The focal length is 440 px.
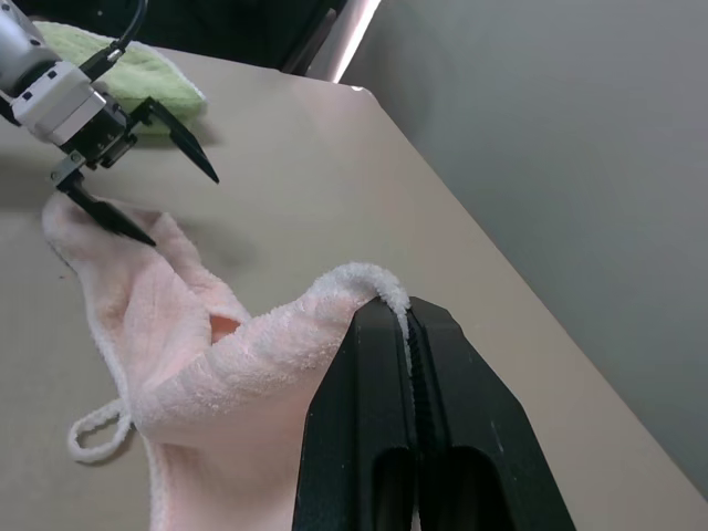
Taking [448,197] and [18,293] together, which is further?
[448,197]

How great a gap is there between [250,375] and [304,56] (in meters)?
0.85

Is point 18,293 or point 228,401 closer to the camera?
point 228,401

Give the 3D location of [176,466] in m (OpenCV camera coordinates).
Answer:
(-0.104, 0.117, 0.256)

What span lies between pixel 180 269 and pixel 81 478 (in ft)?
0.56

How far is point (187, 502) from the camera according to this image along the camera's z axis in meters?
0.25

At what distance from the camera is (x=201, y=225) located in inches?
16.36

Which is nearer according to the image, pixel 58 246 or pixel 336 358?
pixel 336 358

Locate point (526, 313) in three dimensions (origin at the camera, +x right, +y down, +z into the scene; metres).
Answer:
(0.230, 0.060, 0.576)

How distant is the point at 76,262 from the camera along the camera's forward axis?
325mm

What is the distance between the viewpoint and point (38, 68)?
28.8 cm

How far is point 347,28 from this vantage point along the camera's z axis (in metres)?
0.92

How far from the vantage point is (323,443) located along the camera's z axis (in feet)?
0.20

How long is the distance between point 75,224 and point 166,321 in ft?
0.38

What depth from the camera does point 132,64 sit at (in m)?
0.48

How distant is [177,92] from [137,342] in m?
0.29

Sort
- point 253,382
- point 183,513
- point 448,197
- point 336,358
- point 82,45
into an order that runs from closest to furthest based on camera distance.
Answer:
1. point 336,358
2. point 253,382
3. point 183,513
4. point 82,45
5. point 448,197

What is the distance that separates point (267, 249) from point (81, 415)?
22.0 centimetres

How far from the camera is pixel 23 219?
0.33 m

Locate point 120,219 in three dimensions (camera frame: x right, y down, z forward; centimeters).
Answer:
(-18.5, -3.9, 34.5)

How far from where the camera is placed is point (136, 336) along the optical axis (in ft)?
0.99

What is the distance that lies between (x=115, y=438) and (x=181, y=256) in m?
0.16

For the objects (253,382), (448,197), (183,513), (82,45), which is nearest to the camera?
(253,382)
